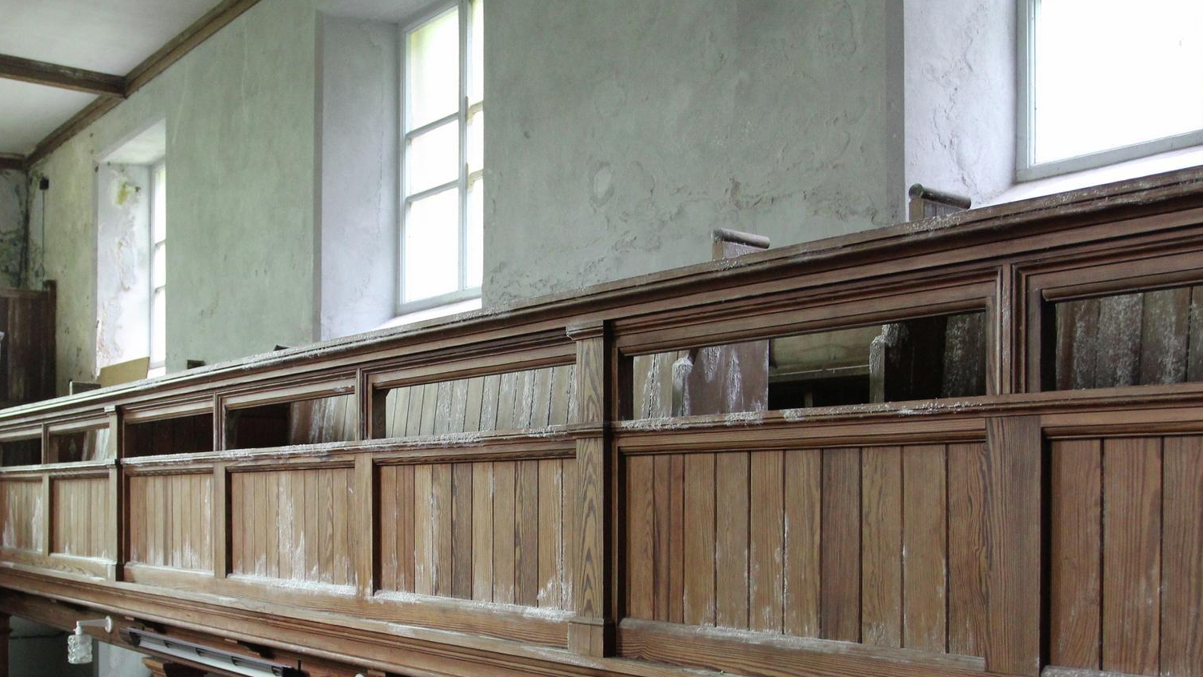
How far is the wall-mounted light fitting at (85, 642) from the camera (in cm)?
733.2
